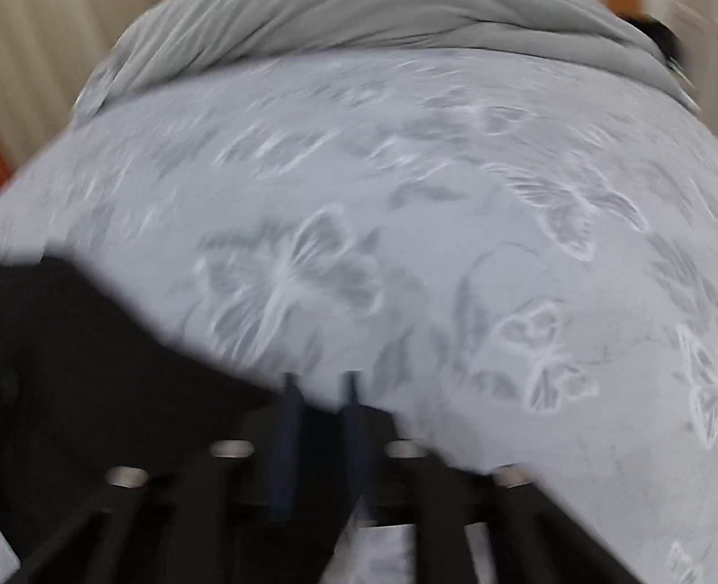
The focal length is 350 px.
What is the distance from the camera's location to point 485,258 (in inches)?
8.58

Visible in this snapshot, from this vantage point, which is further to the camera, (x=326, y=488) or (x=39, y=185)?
(x=39, y=185)

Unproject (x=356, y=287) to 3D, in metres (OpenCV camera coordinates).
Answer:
(-0.002, -0.003, 0.213)

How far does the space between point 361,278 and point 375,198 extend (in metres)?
0.082

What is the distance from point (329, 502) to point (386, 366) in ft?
0.247

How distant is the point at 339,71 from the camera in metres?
0.516

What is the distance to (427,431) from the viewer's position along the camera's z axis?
154 millimetres

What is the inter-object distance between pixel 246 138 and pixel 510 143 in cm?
29.5

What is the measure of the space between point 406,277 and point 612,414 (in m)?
0.148

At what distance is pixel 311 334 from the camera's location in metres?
0.194

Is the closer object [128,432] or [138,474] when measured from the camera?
[138,474]

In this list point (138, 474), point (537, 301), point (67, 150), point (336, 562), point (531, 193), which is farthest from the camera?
point (67, 150)

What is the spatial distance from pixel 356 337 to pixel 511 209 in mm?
158

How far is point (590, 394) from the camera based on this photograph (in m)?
0.152

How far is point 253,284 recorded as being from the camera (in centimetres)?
22.2

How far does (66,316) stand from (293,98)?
0.407 metres

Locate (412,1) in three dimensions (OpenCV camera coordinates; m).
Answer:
(0.131, -0.593, 0.536)

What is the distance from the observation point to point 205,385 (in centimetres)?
16.2

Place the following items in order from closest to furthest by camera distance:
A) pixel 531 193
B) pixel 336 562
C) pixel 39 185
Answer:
pixel 336 562 < pixel 531 193 < pixel 39 185

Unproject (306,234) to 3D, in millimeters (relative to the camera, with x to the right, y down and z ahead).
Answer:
(-37, -41, 247)

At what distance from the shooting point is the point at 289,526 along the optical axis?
11.9 centimetres

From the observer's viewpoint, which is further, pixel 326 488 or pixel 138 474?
pixel 326 488

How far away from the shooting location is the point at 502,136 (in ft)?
1.059
